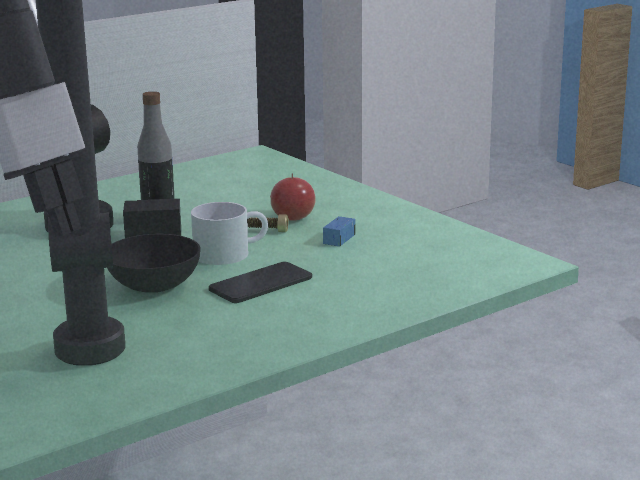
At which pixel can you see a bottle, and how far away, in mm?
(154, 153), 2120 mm

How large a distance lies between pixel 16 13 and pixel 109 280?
889mm

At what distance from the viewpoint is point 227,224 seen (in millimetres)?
1966

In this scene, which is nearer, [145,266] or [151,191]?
[145,266]

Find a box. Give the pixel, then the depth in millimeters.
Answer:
(152, 217), 2065 millimeters

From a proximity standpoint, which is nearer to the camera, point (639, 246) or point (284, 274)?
point (284, 274)

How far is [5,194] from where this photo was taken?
2327 millimetres

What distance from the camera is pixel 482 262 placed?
1983 mm

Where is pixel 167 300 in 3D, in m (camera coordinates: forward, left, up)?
(1.856, 0.231, -0.092)

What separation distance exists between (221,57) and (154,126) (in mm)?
465

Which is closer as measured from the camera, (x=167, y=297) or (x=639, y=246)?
(x=167, y=297)

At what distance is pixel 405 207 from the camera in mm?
2238

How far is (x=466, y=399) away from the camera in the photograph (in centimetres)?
295.6

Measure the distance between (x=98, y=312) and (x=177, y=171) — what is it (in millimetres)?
839

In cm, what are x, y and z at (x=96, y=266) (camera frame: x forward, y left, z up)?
(162.7, 29.7, -3.5)

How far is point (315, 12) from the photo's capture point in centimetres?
519.6

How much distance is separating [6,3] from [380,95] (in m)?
2.858

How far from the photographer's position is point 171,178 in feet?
7.076

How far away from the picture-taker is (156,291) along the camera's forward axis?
6.138 feet
